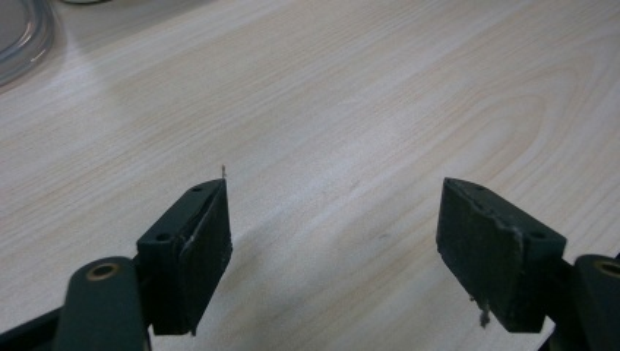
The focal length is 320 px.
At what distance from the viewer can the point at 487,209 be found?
75 millimetres

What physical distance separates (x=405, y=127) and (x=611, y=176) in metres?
0.09

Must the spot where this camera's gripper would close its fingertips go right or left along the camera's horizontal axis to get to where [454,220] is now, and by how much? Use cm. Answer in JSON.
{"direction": "right", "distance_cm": 3.0}

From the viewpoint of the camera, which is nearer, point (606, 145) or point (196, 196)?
point (196, 196)

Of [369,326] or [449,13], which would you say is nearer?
[369,326]

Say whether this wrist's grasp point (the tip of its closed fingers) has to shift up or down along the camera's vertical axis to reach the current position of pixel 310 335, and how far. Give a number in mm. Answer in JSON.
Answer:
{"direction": "down", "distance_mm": 45}

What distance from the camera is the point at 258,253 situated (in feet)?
0.38

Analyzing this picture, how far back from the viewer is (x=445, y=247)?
9.7 cm

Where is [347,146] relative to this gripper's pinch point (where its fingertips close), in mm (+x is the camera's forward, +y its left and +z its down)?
(24, -6, -20)

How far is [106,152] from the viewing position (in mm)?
131

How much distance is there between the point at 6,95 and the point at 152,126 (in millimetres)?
70

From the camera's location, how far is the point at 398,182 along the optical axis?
13.1cm

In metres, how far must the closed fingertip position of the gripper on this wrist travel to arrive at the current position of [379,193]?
0.02

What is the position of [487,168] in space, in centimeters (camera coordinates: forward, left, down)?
(13.6, -7.6, -0.3)

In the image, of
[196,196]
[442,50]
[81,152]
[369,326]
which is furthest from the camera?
[442,50]

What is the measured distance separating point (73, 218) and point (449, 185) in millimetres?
132

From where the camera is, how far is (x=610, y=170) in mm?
137

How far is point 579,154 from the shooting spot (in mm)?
141

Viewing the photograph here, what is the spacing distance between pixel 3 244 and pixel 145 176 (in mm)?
52

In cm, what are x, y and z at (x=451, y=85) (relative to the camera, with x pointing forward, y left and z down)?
(15.7, -7.0, -4.5)

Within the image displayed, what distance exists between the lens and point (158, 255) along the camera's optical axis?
0.06m

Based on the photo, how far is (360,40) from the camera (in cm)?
16.9

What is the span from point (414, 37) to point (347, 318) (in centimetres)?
14.7

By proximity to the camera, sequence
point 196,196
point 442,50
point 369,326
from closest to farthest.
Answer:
1. point 196,196
2. point 369,326
3. point 442,50

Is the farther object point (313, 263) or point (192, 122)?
point (192, 122)

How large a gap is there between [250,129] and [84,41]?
0.10 m

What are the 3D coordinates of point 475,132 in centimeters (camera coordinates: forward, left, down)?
(14.4, -7.6, -2.0)
